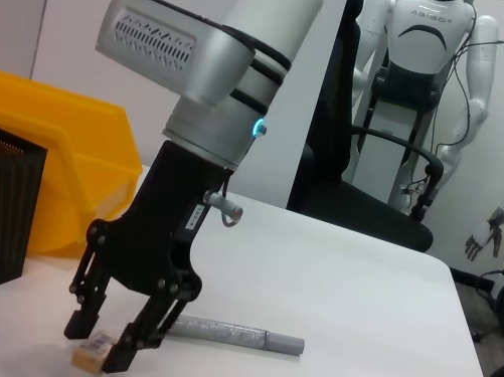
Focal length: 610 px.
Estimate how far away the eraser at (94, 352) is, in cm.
40.7
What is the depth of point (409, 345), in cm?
56.3
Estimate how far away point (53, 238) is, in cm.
52.7
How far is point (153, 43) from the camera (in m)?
0.362
